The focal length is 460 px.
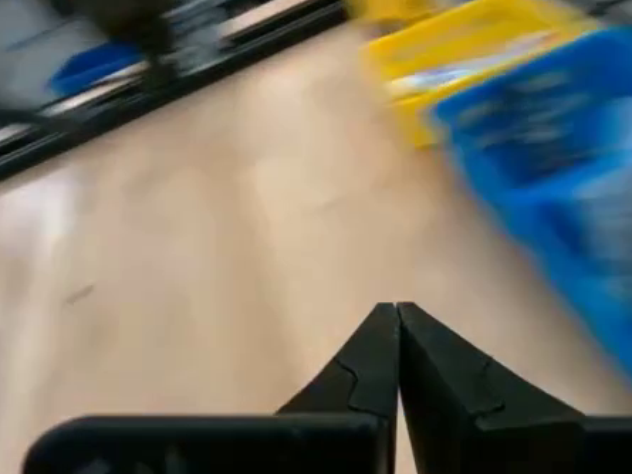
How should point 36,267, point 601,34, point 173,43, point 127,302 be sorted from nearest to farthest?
point 601,34
point 127,302
point 36,267
point 173,43

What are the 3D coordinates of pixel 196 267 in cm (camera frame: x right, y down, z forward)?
(-9.9, 2.6, 39.3)

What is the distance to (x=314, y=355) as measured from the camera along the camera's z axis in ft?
0.976

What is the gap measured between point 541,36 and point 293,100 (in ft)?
0.864

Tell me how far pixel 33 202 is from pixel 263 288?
1.231ft

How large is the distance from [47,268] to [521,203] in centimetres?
43.7

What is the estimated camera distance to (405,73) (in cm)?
43.1

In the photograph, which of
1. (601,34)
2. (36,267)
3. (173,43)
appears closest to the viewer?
(601,34)

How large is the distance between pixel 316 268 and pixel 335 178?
0.099m

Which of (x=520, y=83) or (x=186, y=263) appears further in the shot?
(x=186, y=263)

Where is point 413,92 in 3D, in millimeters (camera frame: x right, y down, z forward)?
(88, -129, 410)

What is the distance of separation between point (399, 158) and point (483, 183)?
121 mm

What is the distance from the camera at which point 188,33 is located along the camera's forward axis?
0.625 m

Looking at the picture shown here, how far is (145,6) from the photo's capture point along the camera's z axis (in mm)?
555

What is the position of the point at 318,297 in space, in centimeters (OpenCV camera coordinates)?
(0.3, 4.3, 32.8)

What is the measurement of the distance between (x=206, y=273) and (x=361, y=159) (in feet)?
0.544

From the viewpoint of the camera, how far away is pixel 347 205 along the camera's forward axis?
0.380m

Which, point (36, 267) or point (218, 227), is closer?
point (218, 227)

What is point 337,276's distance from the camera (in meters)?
0.335

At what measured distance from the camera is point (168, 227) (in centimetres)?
44.3

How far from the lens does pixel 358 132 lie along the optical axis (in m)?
0.441

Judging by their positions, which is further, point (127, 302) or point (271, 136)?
point (271, 136)

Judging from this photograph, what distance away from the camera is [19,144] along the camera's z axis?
63.9 cm
